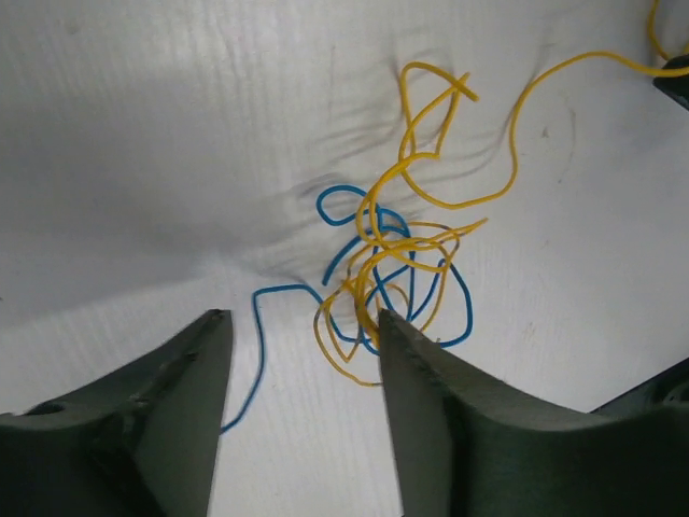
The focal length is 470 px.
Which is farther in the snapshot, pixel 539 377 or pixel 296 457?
pixel 539 377

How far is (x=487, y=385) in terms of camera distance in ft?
0.288

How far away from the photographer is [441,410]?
79 millimetres

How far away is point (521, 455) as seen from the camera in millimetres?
50

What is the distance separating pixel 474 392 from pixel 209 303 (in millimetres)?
124

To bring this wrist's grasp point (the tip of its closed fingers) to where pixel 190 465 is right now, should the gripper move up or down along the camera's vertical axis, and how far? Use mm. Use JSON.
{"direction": "down", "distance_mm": 23}

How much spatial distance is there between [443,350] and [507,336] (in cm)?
18.7

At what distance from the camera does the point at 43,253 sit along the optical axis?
0.144m

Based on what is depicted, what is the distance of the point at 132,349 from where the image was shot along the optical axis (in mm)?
172

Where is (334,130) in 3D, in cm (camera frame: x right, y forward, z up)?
(-0.4, 17.3, 4.7)

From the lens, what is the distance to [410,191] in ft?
0.661

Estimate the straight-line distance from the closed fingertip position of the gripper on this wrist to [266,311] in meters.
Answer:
0.049

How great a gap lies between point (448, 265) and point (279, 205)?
9.4 cm

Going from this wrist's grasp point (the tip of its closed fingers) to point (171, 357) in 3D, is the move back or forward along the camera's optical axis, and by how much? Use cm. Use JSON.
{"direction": "back", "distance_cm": 5.1}

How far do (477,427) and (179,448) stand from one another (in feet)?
0.190

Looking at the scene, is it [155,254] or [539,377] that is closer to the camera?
[155,254]

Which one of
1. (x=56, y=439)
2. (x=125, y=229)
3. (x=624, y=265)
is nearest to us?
(x=56, y=439)

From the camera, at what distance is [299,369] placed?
0.216m

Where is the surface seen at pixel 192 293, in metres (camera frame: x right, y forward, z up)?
(-0.059, 0.174, -0.014)

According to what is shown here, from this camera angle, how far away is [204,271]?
17.3 cm

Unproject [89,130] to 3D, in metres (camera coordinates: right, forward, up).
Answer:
(-0.078, 0.136, 0.039)

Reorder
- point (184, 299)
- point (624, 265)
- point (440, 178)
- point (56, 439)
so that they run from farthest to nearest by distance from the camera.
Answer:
point (624, 265), point (440, 178), point (184, 299), point (56, 439)

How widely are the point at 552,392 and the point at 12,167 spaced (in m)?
0.337

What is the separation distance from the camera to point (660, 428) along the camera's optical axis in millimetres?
36

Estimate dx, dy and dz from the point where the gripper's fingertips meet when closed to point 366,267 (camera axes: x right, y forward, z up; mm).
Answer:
(23, 52, 17)

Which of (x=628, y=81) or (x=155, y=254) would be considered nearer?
(x=155, y=254)

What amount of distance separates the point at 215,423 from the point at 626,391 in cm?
36.9
